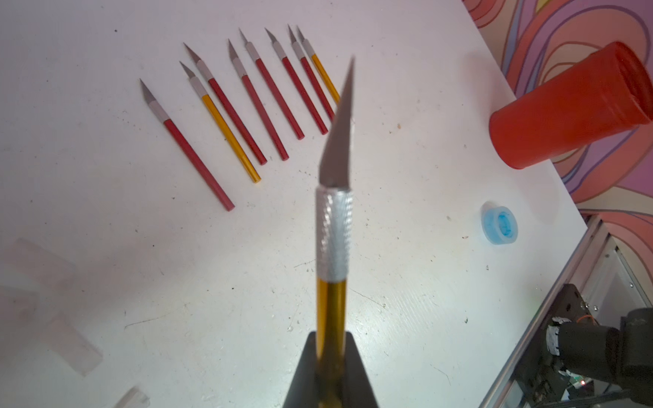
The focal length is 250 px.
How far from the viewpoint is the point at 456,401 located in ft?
0.91

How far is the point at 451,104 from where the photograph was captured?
0.40 meters

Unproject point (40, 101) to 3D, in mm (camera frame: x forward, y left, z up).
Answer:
(199, 227, 76)

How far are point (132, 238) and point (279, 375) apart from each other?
0.16 m

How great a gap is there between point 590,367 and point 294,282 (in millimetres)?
362

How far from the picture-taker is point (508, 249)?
36.9cm

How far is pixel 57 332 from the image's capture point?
171 mm

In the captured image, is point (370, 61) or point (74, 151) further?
point (370, 61)

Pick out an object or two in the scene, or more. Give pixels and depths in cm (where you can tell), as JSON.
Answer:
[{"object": "yellow-handled knife", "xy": [332, 235]}, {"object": "blue tape ring", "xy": [499, 222]}, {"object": "tipped red cup", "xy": [571, 107], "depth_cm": 32.6}, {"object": "counter", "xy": [85, 179], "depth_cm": 19.8}]

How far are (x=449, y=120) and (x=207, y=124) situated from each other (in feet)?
1.12

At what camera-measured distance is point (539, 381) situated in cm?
31.7

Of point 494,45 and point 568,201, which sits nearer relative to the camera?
point 568,201

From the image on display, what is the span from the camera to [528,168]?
439 millimetres

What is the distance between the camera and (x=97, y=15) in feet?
0.76

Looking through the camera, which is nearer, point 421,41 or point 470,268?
point 470,268

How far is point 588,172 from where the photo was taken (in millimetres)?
482

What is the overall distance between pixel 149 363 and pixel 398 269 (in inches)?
9.50

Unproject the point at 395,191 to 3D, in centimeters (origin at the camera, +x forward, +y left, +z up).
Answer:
(31.3, -8.6, 1.5)
